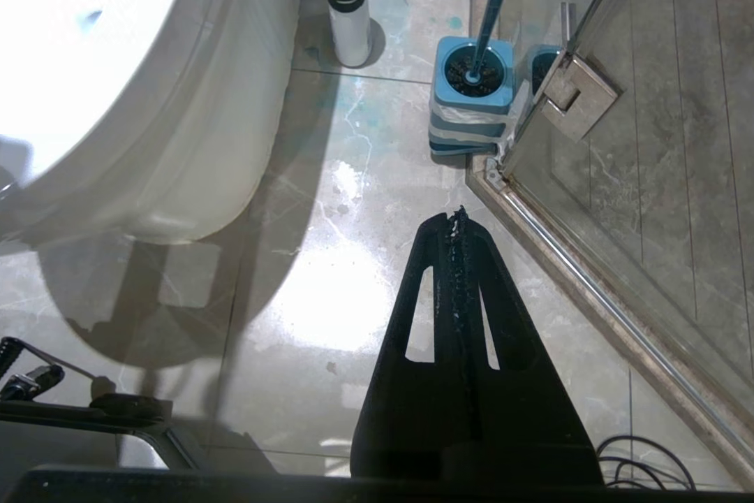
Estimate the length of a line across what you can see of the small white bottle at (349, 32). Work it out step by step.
Real span ≈ 5.8 cm
Endpoints: (332, 34), (369, 30)
Apparent span = √((369 - 332)² + (34 - 30)²) = 37 px
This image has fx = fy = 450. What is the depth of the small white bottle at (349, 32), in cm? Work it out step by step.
Distance from the camera = focal length · real span / apparent span = 450 · 5.8 / 37 = 70.5 cm
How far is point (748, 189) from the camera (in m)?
0.374
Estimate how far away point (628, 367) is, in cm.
67.0
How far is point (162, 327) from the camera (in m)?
0.645
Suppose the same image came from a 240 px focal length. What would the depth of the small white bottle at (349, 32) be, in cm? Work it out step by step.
Distance from the camera = focal length · real span / apparent span = 240 · 5.8 / 37 = 37.6 cm
